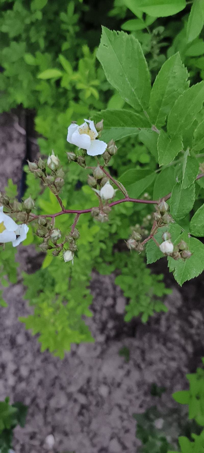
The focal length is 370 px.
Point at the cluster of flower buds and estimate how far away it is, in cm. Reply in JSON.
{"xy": [48, 176], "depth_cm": 18.7}
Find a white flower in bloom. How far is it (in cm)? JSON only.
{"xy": [86, 138], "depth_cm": 17.8}
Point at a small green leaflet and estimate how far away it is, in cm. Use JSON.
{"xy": [125, 67], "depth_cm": 19.2}
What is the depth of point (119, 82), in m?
0.195
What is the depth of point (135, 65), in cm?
19.1
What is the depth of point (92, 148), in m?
0.187
